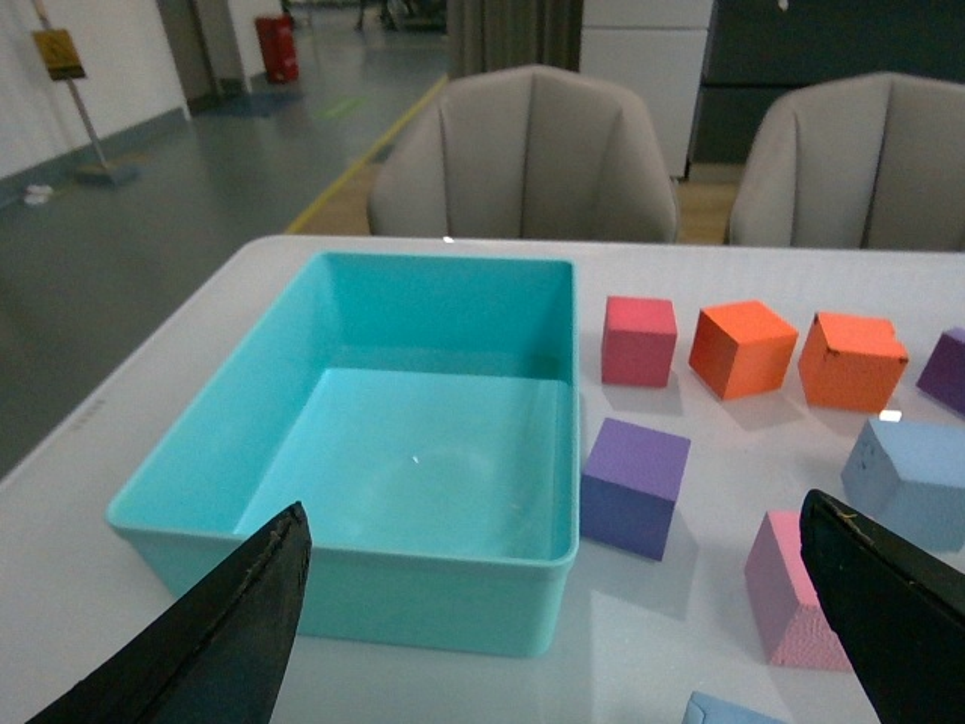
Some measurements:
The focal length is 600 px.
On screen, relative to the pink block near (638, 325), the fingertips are lower.
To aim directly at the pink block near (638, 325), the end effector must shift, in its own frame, down.
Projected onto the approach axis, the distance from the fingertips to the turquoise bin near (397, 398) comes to 15 inches.
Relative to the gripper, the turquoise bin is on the left.
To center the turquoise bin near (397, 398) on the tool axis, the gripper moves 3 inches to the left and 9 inches down.
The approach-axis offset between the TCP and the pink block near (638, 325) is 15 inches.
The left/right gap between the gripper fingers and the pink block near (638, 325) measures 5 inches to the right.
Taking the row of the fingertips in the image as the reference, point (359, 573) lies below it.
